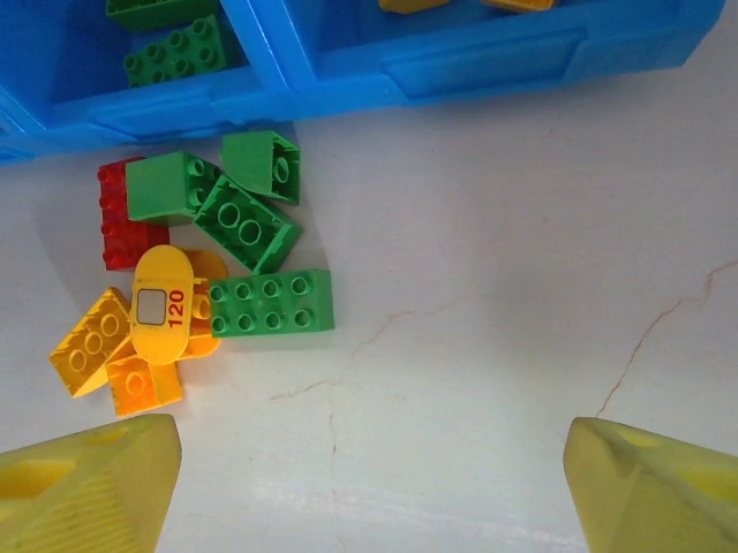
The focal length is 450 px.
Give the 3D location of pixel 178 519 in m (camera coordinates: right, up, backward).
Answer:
(-0.112, -0.144, -0.266)

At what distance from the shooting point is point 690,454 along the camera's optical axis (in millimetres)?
75

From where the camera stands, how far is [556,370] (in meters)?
0.206

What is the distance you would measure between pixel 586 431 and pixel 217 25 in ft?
0.850

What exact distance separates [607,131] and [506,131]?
4.4cm

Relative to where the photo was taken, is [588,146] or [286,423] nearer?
[588,146]

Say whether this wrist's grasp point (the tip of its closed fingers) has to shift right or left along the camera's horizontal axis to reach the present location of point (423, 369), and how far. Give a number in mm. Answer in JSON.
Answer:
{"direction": "right", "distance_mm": 27}

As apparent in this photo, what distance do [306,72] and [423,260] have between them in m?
0.102

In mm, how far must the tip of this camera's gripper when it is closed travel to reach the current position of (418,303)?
136

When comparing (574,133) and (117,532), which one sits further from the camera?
(574,133)

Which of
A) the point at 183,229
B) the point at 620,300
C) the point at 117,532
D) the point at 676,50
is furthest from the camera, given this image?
the point at 183,229

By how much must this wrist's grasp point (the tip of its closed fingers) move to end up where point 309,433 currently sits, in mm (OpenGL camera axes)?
(-32, -51, -148)

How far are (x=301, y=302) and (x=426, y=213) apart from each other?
76 mm

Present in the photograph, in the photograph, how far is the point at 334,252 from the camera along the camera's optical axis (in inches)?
9.49

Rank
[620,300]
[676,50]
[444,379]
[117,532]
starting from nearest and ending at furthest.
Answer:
[117,532] → [676,50] → [620,300] → [444,379]

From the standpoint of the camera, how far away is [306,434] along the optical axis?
9.56 inches

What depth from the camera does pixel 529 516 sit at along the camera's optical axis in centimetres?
20.8

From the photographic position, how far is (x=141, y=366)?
0.253 meters

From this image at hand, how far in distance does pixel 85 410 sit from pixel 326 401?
0.557ft

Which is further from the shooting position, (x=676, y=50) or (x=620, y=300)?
(x=620, y=300)

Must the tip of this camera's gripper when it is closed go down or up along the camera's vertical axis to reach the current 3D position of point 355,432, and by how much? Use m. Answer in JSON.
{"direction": "down", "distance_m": 0.047}

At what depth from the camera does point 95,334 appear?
26.2 cm

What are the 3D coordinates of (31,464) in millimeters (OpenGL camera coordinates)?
(-53, -30, -71)

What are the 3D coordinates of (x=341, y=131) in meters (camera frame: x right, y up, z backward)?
(-0.013, 0.077, -0.242)

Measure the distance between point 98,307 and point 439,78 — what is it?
8.90 inches

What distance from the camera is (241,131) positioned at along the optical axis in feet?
0.780

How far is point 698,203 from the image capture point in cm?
19.1
